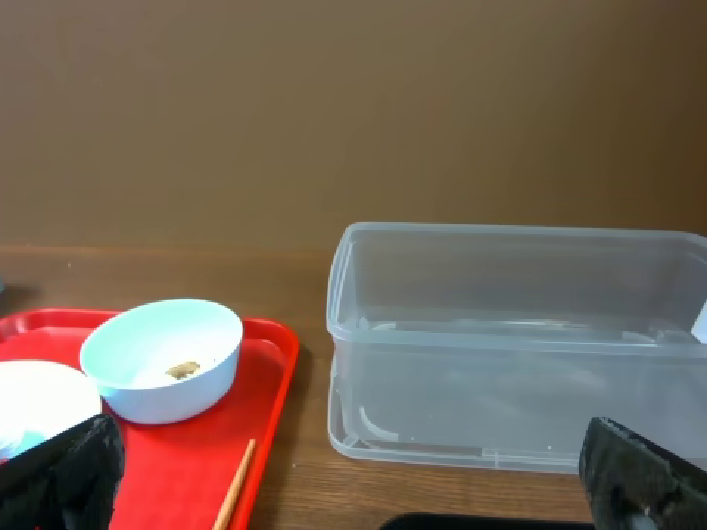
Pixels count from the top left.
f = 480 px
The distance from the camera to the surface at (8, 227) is 65.3 cm.
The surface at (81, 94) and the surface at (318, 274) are 35.8 cm apart.
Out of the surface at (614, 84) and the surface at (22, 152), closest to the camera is the surface at (614, 84).
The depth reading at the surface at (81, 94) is 56.9 cm.
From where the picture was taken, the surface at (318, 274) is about 57.6 cm away.
